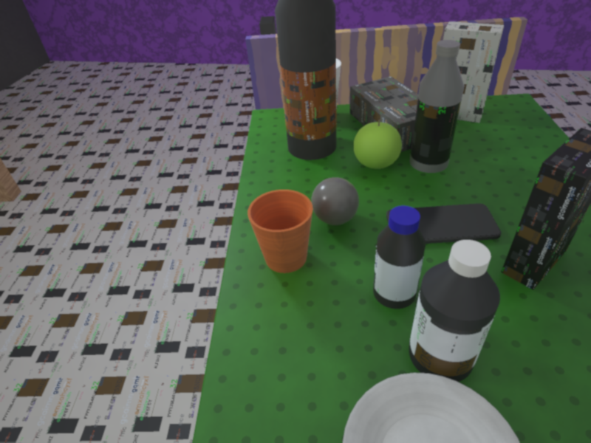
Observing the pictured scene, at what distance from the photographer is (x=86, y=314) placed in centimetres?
152.2

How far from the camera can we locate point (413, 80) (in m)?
0.96

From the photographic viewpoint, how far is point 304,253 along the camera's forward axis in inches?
21.09

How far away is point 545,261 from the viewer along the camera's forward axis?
46.4 cm

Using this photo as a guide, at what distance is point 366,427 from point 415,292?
16.4 cm

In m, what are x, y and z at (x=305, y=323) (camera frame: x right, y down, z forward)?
(0.011, 0.117, 0.484)

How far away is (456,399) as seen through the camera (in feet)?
1.29

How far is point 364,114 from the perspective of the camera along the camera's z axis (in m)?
0.79

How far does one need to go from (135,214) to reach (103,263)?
301 mm

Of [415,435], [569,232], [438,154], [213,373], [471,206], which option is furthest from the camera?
[438,154]

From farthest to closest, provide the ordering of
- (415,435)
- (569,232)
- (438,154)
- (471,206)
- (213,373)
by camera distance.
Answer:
(438,154)
(471,206)
(569,232)
(213,373)
(415,435)

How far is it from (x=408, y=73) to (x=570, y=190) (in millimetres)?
624

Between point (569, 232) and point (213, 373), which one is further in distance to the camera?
point (569, 232)

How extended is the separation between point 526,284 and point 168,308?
1272 mm

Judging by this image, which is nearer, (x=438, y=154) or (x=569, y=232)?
(x=569, y=232)

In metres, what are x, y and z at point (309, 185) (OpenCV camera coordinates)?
(0.022, -0.057, 0.678)

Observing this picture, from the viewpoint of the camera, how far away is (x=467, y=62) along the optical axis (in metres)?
0.73

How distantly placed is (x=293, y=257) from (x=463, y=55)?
1.581 feet

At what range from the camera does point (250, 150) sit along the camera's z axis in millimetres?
768

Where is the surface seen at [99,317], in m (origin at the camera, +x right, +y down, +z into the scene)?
(-0.700, 0.341, 1.508)

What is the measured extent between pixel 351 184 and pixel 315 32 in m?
0.22

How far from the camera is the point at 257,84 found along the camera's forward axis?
97.1cm
